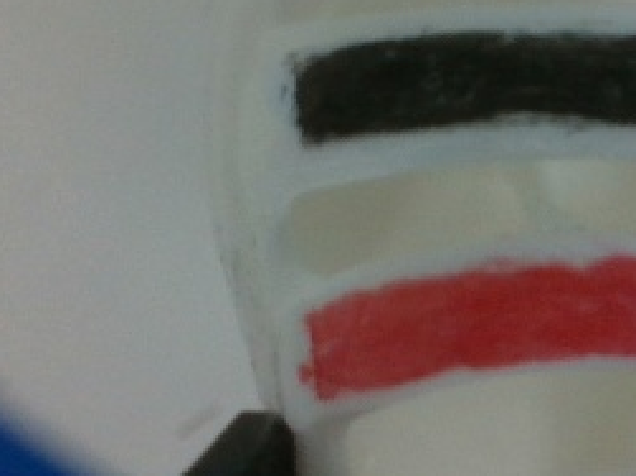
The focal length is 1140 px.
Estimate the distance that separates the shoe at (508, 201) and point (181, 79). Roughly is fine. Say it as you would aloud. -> fourteen centimetres
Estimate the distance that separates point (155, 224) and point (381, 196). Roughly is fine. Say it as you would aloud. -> fourteen centimetres
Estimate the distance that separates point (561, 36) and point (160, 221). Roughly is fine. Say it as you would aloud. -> fifteen centimetres
